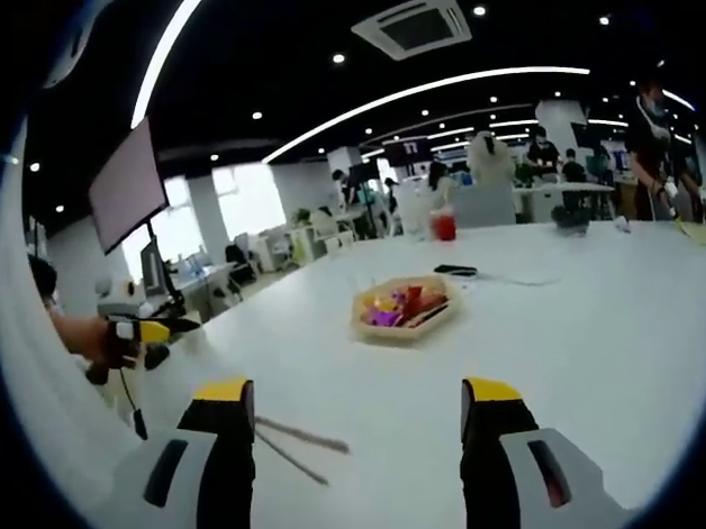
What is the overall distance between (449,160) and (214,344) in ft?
21.262

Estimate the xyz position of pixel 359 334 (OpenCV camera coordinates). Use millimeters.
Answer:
(11, 126, 419)

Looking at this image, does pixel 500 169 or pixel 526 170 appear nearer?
pixel 500 169

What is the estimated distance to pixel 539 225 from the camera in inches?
28.93

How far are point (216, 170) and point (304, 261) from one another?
3.015 metres

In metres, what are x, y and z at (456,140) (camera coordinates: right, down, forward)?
(2.779, -3.373, 5.380)

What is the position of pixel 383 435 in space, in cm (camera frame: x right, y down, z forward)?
(3.2, 18.0, 20.3)

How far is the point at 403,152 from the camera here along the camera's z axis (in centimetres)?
272.8

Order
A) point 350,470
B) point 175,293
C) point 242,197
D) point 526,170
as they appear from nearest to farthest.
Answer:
point 350,470 → point 175,293 → point 526,170 → point 242,197

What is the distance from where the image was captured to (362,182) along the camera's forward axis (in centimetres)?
393.6

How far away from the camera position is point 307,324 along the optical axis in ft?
1.663

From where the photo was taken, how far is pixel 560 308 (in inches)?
11.12

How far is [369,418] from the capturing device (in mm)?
230

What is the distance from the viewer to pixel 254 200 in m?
5.215

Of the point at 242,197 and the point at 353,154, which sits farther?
the point at 353,154

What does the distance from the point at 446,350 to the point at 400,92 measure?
4035 millimetres

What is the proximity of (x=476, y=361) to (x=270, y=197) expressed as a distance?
19.719 feet

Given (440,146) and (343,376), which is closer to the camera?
(343,376)

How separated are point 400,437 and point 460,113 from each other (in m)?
6.231

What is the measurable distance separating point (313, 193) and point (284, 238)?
2.155 m

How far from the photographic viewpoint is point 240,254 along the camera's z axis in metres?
2.403

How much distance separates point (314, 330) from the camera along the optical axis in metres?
0.474

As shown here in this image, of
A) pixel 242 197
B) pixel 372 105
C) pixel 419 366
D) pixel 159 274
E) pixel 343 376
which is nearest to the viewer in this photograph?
pixel 419 366
